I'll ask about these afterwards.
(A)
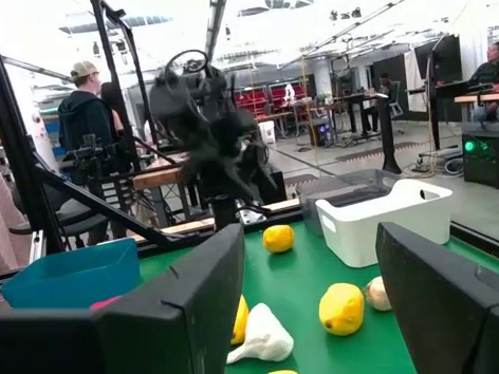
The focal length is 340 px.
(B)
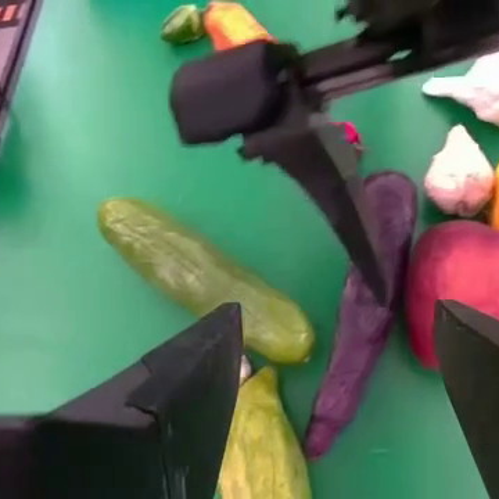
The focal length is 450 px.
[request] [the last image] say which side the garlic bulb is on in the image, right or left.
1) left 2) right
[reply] 2
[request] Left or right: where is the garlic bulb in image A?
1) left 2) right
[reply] 2
